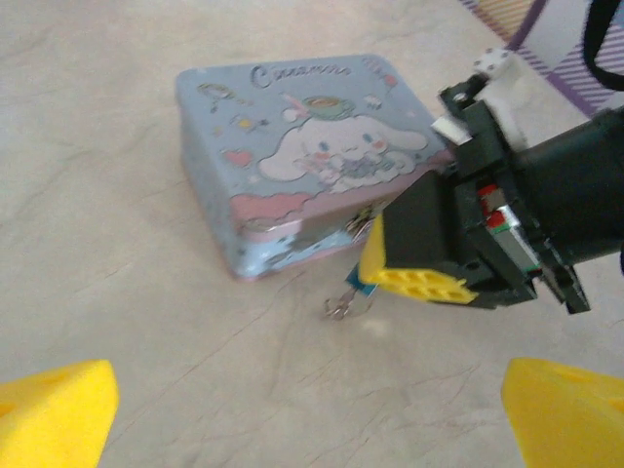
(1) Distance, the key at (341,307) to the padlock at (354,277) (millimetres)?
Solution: 39 mm
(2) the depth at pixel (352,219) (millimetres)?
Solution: 240 mm
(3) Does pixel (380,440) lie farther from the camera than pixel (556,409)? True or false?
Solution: true
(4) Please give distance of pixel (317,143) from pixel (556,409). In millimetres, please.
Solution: 194 mm
